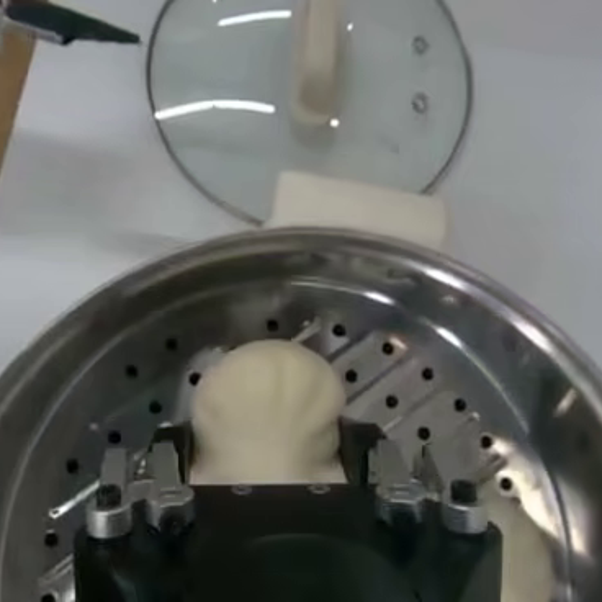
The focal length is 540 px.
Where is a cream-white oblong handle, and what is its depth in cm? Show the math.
Location: (324, 202)
Endpoints: (275, 198), (446, 221)
Size in the image = √((446 − 275)² + (221 − 198)²) = 173 px
Actual size ≈ 7.9 cm
Distance = focal length × actual size / size in the image = 540 × 7.9 / 173 = 24.7 cm
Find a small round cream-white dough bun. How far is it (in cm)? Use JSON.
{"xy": [269, 391], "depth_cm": 22.0}
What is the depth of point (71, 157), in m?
0.47
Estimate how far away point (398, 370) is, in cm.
28.8
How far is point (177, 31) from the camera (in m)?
0.48
